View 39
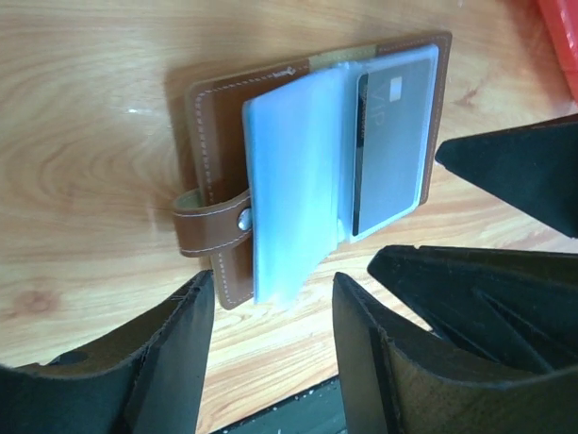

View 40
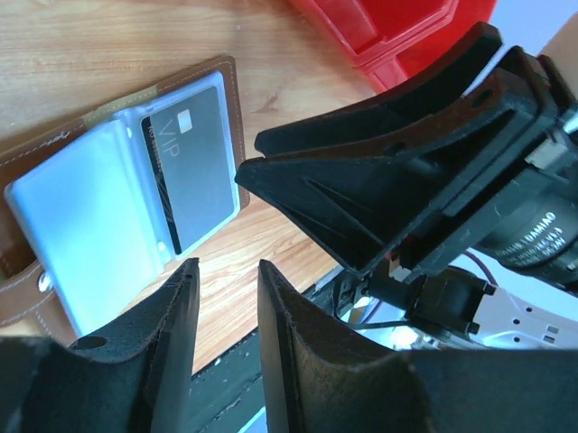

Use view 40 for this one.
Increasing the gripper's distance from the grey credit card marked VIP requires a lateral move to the right.
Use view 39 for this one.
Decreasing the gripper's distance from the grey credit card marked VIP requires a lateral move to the right.
